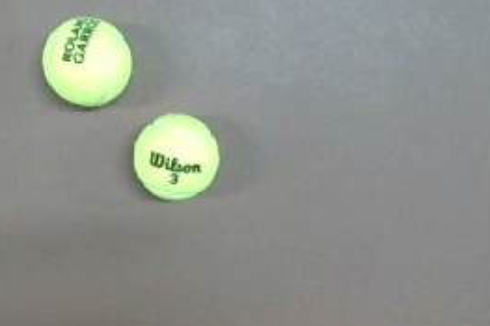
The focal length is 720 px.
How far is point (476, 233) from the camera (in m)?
0.624
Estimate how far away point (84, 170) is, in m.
0.612
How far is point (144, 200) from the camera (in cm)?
61.7
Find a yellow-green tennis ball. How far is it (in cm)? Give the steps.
Location: (86, 51)
Edge pixels: (55, 29), (120, 94)
Apparent size = sqrt((120 - 55)^2 + (94 - 29)^2) = 92 px
Actual size ≈ 6.7 cm
Distance from the camera = focal length * actual size / apparent size = 720 * 6.7 / 92 = 52.4 cm
